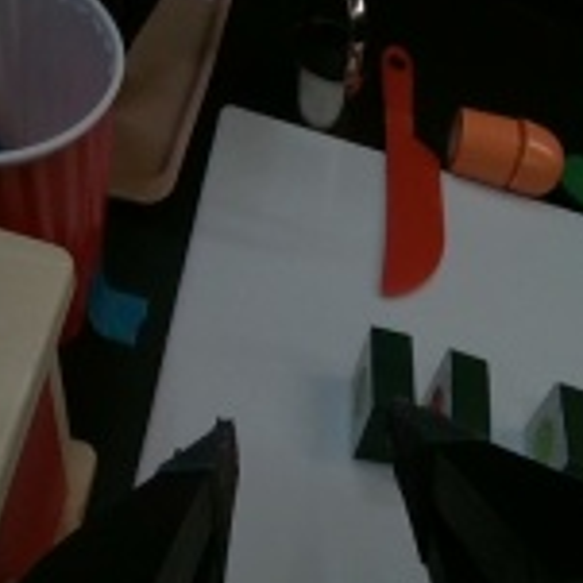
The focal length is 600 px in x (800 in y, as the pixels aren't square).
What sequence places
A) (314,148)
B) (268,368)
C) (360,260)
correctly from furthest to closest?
1. (314,148)
2. (360,260)
3. (268,368)

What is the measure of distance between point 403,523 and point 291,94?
0.252 meters

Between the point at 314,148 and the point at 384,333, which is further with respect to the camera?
the point at 314,148

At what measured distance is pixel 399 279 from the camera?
0.354m

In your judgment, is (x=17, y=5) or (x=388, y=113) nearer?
(x=17, y=5)

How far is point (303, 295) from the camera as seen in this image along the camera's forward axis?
339mm

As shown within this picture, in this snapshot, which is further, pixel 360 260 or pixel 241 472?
pixel 360 260

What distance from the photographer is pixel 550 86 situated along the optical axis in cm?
51.3

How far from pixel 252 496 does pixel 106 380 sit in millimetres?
84

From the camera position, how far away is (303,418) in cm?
29.8

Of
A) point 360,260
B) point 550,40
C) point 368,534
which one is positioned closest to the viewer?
point 368,534

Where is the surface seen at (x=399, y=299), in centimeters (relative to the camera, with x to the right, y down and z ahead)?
(6.4, 0.4, 35.0)

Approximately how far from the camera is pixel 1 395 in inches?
6.04

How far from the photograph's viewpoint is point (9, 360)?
0.159 m

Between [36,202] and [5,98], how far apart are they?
0.084m

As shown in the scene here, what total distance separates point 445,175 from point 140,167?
204 mm

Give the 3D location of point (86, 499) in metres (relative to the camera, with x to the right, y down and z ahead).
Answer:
(-0.089, 0.068, 0.257)

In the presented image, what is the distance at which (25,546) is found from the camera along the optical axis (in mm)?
189

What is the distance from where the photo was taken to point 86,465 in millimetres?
259

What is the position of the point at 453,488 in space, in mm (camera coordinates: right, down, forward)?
(29, 26, 103)

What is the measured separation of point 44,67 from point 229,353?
0.131 metres

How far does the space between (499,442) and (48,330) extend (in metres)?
0.236

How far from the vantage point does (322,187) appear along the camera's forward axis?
0.387m
